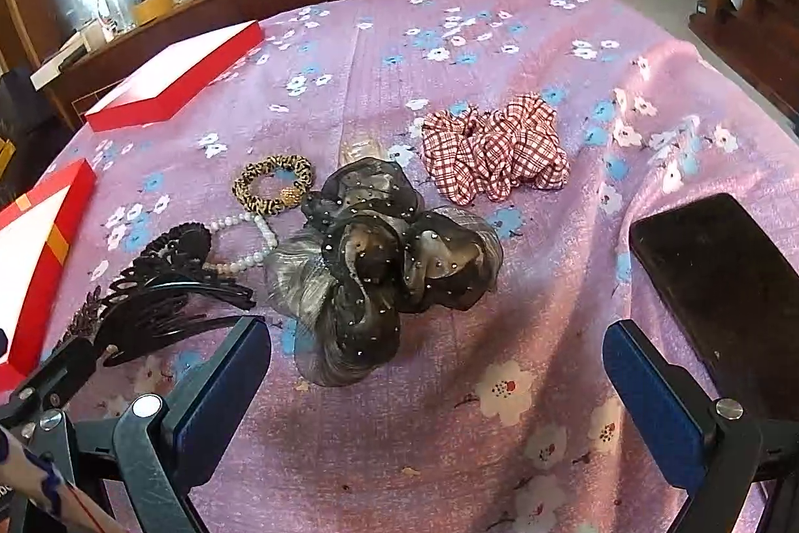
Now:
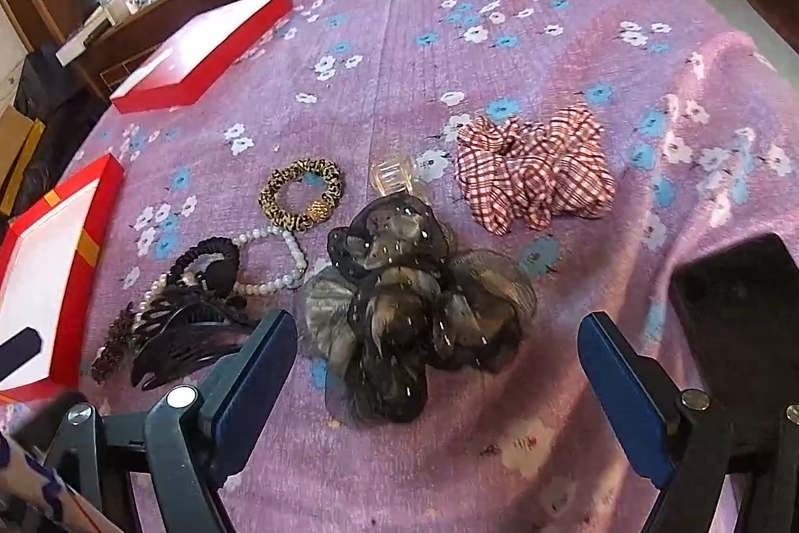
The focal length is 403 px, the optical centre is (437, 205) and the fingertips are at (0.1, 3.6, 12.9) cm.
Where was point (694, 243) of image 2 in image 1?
[649, 204]
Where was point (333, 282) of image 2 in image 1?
[305, 240]
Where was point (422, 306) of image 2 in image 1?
[393, 239]
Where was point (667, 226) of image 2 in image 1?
[622, 195]
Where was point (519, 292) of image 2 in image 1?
[485, 237]
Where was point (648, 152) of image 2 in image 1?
[599, 132]
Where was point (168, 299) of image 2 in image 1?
[138, 270]
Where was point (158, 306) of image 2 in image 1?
[128, 276]
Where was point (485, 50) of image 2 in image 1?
[447, 67]
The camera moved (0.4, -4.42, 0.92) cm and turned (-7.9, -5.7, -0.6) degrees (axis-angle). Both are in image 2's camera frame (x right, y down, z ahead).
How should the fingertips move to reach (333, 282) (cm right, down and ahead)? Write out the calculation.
In image 1: (305, 240)
Lens distortion: small
With the camera's turn undone = (305, 240) rotated by (7.9, 5.7, 0.6) degrees = (348, 183)
Disparity in y = 183 - 282 = -99 px
Pixels from centre = 183 - 205 = -22 px
Depth = (focal length * move down - pixels from centre * move ahead) / disparity = (403 * (-4.42) - (-22) * 0.92) / (-99) = (-1781.26 - (-20.24)) / (-99) = -1761.02 / (-99) = 17.8 cm
Right of the camera = (x - centre x) * depth / focal length = (333 - 437) * 17.8 / 403 = -4.6 cm
Down from the camera = (y - centre y) * depth / focal length = (282 - 205) * 17.8 / 403 = 3.4 cm
From the fingertips = (right, down, depth) - fingertips = (-4.6, 3.4, 17.8) - (0.1, 3.6, 12.9) = (-4.7, -0.2, 4.9) cm
Would the fingertips close on that exact spot? no
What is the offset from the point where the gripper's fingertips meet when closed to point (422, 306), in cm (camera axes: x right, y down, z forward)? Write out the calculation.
In image 1: (393, 239)
Lens distortion: small
With the camera's turn undone = (393, 239) rotated by (7.9, 5.7, 0.6) degrees = (433, 183)
Disparity in y = 183 - 306 = -123 px
Pixels from centre = 183 - 205 = -22 px
Depth = (focal length * move down - pixels from centre * move ahead) / disparity = (403 * (-4.42) - (-22) * 0.92) / (-123) = (-1781.26 - (-20.24)) / (-123) = -1761.02 / (-123) = 14.3 cm
Right of the camera = (x - centre x) * depth / focal length = (422 - 437) * 14.3 / 403 = -0.5 cm
Down from the camera = (y - centre y) * depth / focal length = (306 - 205) * 14.3 / 403 = 3.6 cm
From the fingertips = (right, down, depth) - fingertips = (-0.5, 3.6, 14.3) - (0.1, 3.6, 12.9) = (-0.6, 0.0, 1.4) cm
Would the fingertips close on that exact spot? maybe
